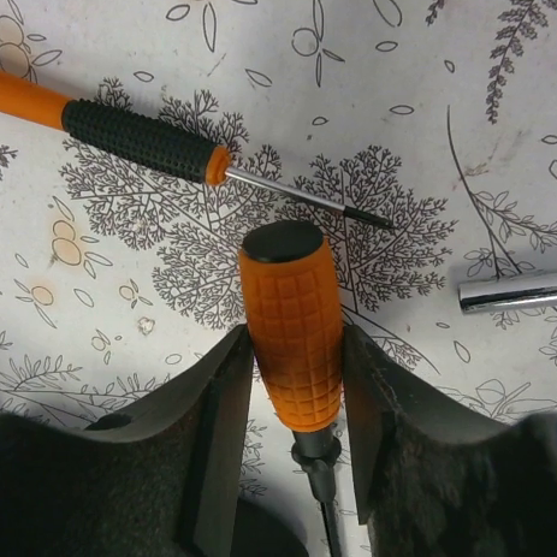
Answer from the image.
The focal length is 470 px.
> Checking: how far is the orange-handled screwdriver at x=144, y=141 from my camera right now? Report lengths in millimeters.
125 millimeters.
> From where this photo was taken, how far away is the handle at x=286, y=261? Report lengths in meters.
0.11 meters.
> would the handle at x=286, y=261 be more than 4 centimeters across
No.
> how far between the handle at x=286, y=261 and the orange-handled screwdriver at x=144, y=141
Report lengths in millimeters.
51 millimeters.
